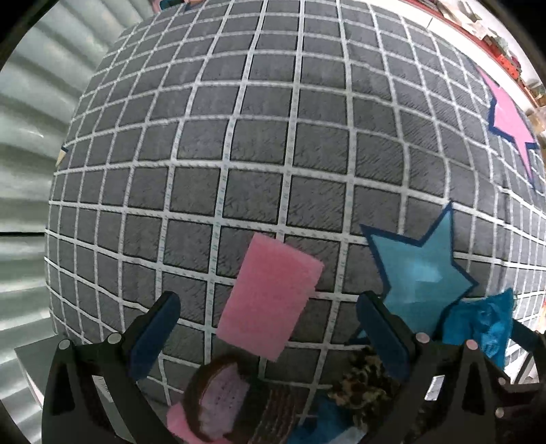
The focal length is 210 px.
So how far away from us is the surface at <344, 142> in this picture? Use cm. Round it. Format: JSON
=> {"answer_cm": 13}
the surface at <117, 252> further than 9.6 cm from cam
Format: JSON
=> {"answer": true}
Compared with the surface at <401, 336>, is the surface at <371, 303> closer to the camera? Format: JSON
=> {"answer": false}
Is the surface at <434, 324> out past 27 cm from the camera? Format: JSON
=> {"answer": false}
